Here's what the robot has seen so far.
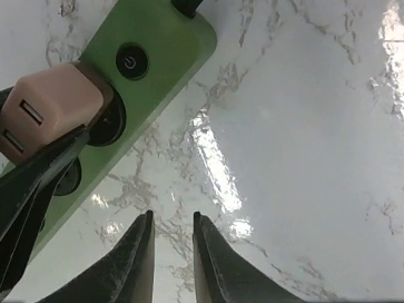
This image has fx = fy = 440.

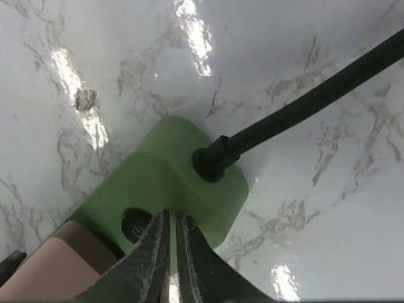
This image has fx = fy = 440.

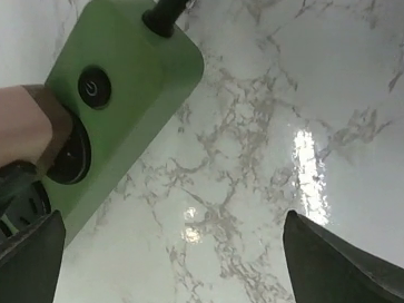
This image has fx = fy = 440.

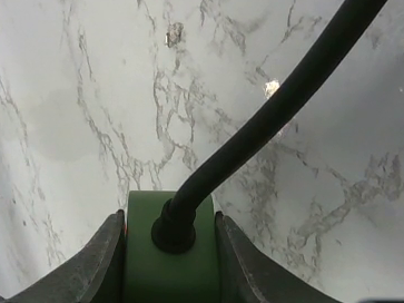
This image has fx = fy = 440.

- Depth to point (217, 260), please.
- 123 millimetres
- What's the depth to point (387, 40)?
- 118 millimetres
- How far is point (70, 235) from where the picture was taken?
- 349 millimetres
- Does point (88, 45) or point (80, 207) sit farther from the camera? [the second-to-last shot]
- point (80, 207)
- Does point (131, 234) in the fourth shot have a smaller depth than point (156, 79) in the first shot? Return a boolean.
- true
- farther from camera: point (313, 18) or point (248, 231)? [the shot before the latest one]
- point (248, 231)
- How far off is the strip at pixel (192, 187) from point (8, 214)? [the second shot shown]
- 137 millimetres
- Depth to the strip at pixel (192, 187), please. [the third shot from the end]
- 149 millimetres
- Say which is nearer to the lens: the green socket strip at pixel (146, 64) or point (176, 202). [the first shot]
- the green socket strip at pixel (146, 64)
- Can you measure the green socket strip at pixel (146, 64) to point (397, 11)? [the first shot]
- 113 millimetres
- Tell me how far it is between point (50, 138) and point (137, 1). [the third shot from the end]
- 80 millimetres
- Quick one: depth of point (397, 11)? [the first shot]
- 193 millimetres
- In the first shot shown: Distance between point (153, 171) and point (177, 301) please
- 93 millimetres
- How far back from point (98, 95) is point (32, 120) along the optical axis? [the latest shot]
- 88 millimetres
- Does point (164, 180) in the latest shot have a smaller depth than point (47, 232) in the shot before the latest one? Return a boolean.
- false
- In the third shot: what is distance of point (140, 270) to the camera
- 281 millimetres
